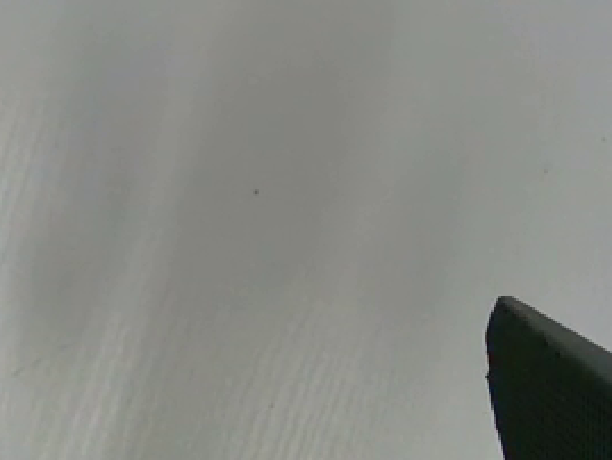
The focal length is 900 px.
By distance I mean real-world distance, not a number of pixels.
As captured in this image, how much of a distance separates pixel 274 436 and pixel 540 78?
161 millimetres

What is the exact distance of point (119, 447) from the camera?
0.297 m

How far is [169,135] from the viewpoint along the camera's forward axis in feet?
0.981

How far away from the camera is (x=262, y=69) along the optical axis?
0.307 m

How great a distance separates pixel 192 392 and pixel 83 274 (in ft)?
0.180

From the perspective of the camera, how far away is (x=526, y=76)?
1.092 feet

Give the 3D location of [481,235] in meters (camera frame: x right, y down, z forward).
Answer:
(0.063, 0.002, 0.329)

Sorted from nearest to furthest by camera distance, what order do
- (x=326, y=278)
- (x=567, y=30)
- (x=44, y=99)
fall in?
(x=44, y=99) < (x=326, y=278) < (x=567, y=30)

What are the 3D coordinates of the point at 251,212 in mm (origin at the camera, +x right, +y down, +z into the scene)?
(-19, -6, 307)

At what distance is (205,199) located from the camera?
303mm

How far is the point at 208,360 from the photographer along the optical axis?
0.304 meters

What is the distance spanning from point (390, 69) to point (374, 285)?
0.252 feet

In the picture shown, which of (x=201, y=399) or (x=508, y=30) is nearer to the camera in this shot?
(x=201, y=399)

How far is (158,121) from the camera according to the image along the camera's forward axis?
29.8cm

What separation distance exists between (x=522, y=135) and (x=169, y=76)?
13.0cm

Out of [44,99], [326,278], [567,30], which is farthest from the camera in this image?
[567,30]

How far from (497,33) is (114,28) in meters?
0.138

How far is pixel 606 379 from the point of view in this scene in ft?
0.360

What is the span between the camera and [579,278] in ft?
1.116

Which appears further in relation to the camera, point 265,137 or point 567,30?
point 567,30

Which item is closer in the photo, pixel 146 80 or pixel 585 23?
pixel 146 80

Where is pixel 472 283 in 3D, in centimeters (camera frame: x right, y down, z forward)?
(5.9, 1.9, 32.9)

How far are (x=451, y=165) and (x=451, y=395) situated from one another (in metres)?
0.083
